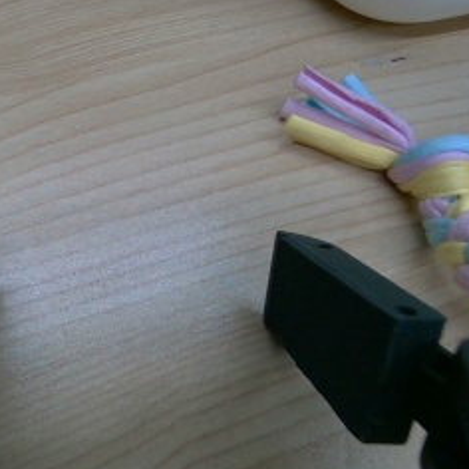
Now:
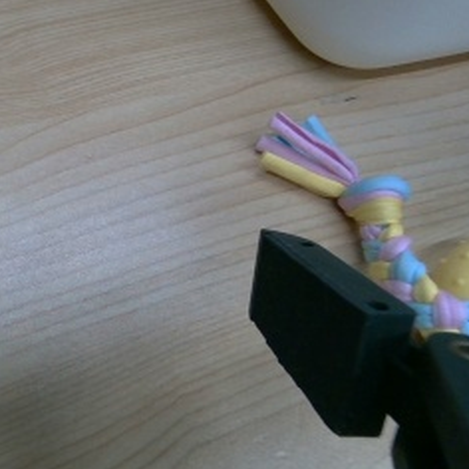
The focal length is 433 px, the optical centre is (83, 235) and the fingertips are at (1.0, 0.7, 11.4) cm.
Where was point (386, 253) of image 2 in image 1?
[460, 230]
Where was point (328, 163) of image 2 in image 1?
[374, 126]
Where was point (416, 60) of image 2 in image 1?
out of view
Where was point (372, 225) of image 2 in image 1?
[437, 198]
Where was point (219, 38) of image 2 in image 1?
[235, 1]
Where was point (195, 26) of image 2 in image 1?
out of view
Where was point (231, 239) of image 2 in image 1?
[249, 220]
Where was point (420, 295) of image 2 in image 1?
out of view
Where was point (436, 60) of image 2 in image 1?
out of view
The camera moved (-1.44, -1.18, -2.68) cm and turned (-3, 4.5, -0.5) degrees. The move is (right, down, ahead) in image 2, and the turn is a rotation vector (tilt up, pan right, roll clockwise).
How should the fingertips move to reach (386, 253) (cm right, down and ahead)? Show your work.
In image 1: (460, 230)
Lens distortion: small
Without the rotation = (460, 230) rotated by (3, -4.5, 0.5) degrees = (405, 211)
Shift in y = 211 − 253 = -42 px
Pixels from centre = 211 − 235 = -24 px
Depth = (focal length × move down − pixels from centre × move ahead) ÷ shift = (433 × (-1.18) − (-24) × (-2.68)) ÷ (-42) = (-510.94 − 64.32) ÷ (-42) = -575.26 ÷ (-42) = 13.7 cm
Right of the camera = (x − centre x) × depth ÷ focal length = (386 − 83) × 13.7 ÷ 433 = 9.6 cm
Down from the camera = (y − centre y) × depth ÷ focal length = (253 − 235) × 13.7 ÷ 433 = 0.6 cm
From the fingertips = (right, down, depth) − fingertips = (9.6, 0.6, 13.7) − (1.0, 0.7, 11.4) = (8.6, -0.1, 2.3) cm
Between the fingers? no
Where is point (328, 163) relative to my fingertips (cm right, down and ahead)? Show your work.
In image 1: (374, 126)
Lens distortion: small
Without the rotation = (374, 126) rotated by (3, -4.5, 0.5) degrees = (332, 110)
Shift in y = 110 − 163 = -53 px
Pixels from centre = 110 − 235 = -125 px
Depth = (focal length × move down − pixels from centre × move ahead) ÷ shift = (433 × (-1.18) − (-125) × (-2.68)) ÷ (-53) = (-510.94 − 335) ÷ (-53) = -845.94 ÷ (-53) = 16.0 cm
Right of the camera = (x − centre x) × depth ÷ focal length = (328 − 83) × 16.0 ÷ 433 = 9.1 cm
Down from the camera = (y − centre y) × depth ÷ focal length = (163 − 235) × 16.0 ÷ 433 = -2.7 cm
From the fingertips = (right, down, depth) − fingertips = (9.1, -2.7, 16.0) − (1.0, 0.7, 11.4) = (8.1, -3.4, 4.6) cm
Between the fingers? no
